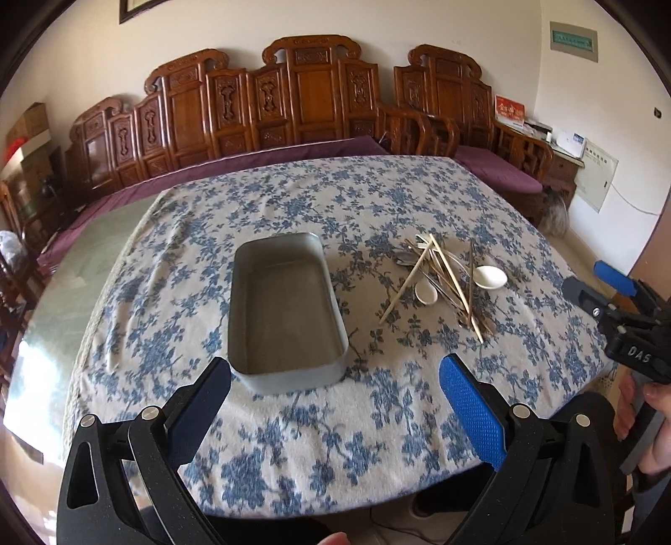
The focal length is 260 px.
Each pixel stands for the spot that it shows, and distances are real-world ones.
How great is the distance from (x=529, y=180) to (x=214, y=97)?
5.517ft

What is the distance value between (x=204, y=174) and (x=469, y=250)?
113.7 cm

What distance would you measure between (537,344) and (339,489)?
12.59 inches

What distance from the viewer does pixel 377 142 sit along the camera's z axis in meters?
1.20

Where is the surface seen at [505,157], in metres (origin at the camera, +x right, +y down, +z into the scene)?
(1.052, -0.793, 1.197)

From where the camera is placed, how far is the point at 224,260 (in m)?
0.41

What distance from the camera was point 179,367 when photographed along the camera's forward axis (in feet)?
0.90

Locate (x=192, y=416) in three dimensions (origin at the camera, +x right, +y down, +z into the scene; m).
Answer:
(-0.053, 0.048, 0.076)

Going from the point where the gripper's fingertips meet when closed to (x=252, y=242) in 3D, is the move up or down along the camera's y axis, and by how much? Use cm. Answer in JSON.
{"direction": "up", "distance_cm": 9.6}

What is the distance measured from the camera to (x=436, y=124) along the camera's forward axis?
2.832ft

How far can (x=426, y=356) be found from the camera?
0.29m

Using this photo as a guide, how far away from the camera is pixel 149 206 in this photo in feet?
1.95

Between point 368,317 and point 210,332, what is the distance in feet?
0.69

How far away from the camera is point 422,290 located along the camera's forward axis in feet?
1.17

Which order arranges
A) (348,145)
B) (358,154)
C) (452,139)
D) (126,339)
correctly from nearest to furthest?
1. (126,339)
2. (452,139)
3. (358,154)
4. (348,145)

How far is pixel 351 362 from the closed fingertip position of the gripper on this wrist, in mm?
166

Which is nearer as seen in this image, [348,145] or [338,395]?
[338,395]

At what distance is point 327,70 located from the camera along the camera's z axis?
3.301 ft

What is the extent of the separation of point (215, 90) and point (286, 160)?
2.099ft

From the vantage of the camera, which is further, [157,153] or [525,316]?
[157,153]

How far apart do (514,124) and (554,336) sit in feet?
5.75

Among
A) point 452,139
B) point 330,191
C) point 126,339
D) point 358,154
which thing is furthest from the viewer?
point 358,154

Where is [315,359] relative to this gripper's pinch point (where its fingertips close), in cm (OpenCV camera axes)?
(-2.3, 5.1, 15.7)

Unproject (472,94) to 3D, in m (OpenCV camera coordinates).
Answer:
(0.860, -1.197, 1.113)

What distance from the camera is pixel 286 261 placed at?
39.4 cm

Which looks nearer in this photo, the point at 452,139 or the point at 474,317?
the point at 474,317

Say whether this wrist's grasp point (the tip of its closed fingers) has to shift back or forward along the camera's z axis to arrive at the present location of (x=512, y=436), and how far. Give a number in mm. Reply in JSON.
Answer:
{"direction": "back", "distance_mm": 73}
